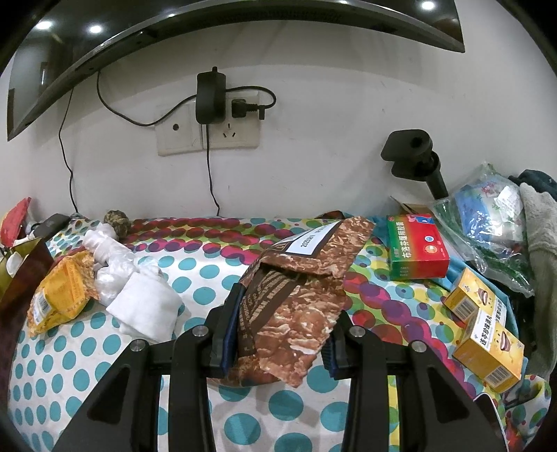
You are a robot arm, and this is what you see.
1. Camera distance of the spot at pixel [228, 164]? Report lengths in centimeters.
Around 31.2 cm.
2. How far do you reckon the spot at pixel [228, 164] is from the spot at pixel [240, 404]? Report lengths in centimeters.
About 30.6 cm.
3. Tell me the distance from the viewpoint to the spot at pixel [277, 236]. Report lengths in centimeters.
Somewhere near 30.4 cm.
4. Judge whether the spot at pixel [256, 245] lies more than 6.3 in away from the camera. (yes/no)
Yes.
